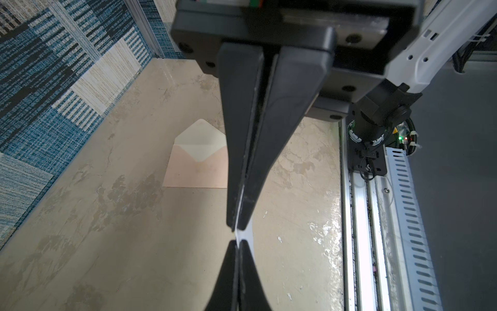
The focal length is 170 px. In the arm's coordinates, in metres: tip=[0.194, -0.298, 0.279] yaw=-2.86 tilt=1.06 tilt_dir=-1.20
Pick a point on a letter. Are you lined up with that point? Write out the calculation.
Letter: at (243, 234)
Going straight down, the gripper lands at: (260, 267)
Gap right in the picture ≈ 0.004 m
Gap up in the picture ≈ 0.007 m
Picture right, in the arm's axes = (cos(yaw), sin(yaw)) = (cos(-2.86), sin(-2.86)) = (-0.961, -0.278)
Picture up, in the arm's axes = (-sin(yaw), cos(yaw)) = (0.278, -0.961)
Move = gap right × picture right + gap up × picture up = 0.004 × (-0.961, -0.278) + 0.007 × (0.278, -0.961) = (-0.002, -0.008) m
New position = tip + move = (0.194, -0.298) + (-0.002, -0.008) = (0.192, -0.306) m
Length of the move = √((-0.002)² + (-0.008)²) = 0.008 m
Lined up (within 0.02 m)? 0.008 < 0.02, so yes
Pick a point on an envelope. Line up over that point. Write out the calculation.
Envelope: at (196, 169)
Going straight down, the gripper lands at: (260, 267)
Gap right in the picture ≈ -0.145 m
Gap up in the picture ≈ 0.194 m
Picture right, in the arm's axes = (cos(yaw), sin(yaw)) = (cos(-2.86), sin(-2.86)) = (-0.961, -0.278)
Picture up, in the arm's axes = (-sin(yaw), cos(yaw)) = (0.278, -0.961)
Move = gap right × picture right + gap up × picture up = -0.145 × (-0.961, -0.278) + 0.194 × (0.278, -0.961) = (0.193, -0.146) m
New position = tip + move = (0.194, -0.298) + (0.193, -0.146) = (0.387, -0.444) m
Length of the move = √(0.193² + (-0.146)²) = 0.242 m
Lined up already (within 0.02 m)? 0.242 ≥ 0.02, so no
